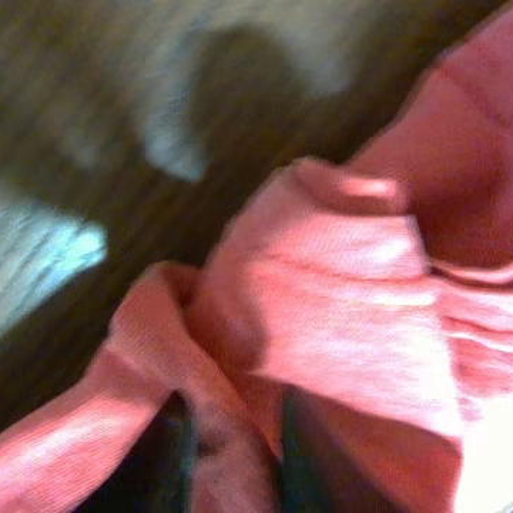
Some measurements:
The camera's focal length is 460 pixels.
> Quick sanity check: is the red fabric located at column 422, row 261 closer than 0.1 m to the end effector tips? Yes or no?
yes
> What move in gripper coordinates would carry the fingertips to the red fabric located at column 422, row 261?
right: 0.035 m / up: 0.035 m / forward: 0.005 m
